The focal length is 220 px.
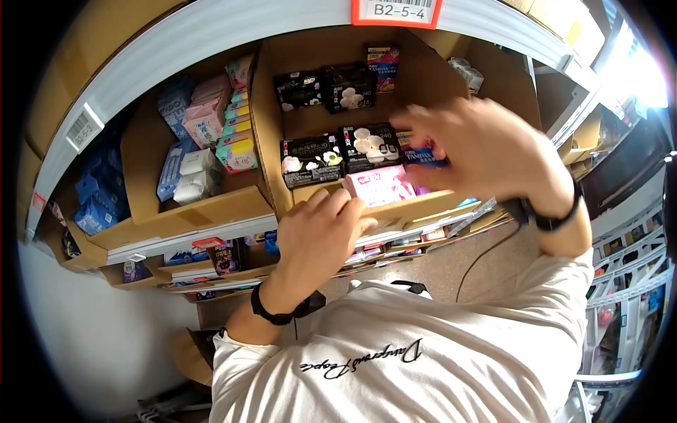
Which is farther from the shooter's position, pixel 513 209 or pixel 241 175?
pixel 241 175

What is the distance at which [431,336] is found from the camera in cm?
20.4

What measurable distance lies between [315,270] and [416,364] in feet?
0.498

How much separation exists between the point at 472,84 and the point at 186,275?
1220 mm

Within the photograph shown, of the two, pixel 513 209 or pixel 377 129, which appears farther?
pixel 377 129

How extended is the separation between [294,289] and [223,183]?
0.952 feet

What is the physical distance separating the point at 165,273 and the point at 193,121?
0.670 m

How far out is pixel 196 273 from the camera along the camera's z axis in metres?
0.647

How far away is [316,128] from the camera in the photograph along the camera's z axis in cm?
45.9

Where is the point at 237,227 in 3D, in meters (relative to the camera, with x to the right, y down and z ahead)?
(-0.218, 0.037, 0.380)

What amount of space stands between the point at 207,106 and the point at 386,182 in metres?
0.409

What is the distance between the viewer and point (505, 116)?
13.6 centimetres

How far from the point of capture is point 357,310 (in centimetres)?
35.2

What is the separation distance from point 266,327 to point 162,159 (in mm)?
447

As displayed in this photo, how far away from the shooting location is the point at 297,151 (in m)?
0.357

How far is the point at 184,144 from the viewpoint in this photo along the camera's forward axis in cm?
38.4

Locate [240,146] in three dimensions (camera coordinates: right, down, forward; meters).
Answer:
(-0.200, -0.113, 0.350)

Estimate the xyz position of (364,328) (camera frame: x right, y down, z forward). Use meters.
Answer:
(0.021, 0.173, 0.278)

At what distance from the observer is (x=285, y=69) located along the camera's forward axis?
409 mm

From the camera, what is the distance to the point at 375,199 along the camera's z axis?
0.338 metres
